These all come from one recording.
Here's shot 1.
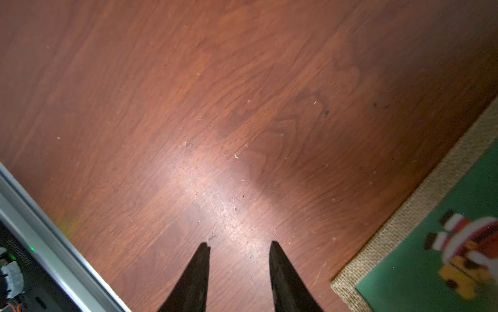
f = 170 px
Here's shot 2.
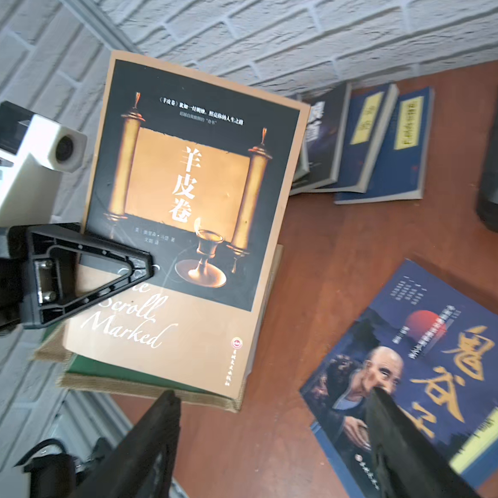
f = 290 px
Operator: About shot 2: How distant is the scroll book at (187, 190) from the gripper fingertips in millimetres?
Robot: About 173 millimeters.
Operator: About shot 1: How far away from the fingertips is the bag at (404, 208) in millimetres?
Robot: 131 millimeters from the fingertips.
